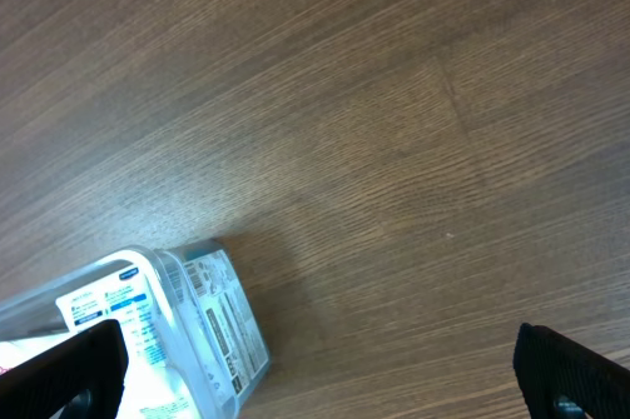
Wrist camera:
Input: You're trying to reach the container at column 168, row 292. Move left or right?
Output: left
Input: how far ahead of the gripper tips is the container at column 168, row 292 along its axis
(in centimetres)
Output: 11.8 cm
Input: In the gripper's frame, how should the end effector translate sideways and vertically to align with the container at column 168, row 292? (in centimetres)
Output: 9.5 cm to the left, then 8.0 cm down
